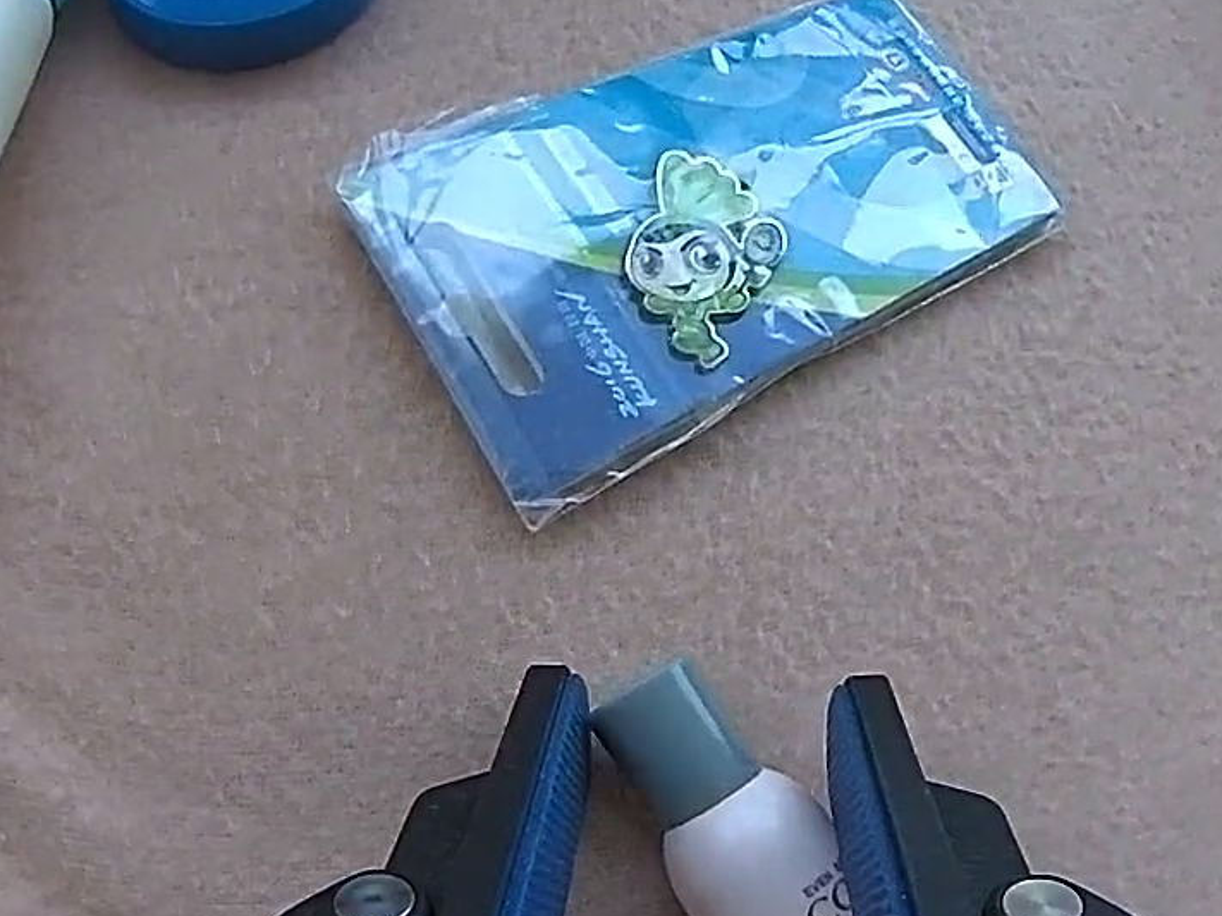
Question: From this vantage point, how far off is the grey cap @ (667, 734), in meters?
Answer: 0.120 m

Question: Hey, how wide's the grey cap @ (667, 734), in meters?
Answer: 0.013 m

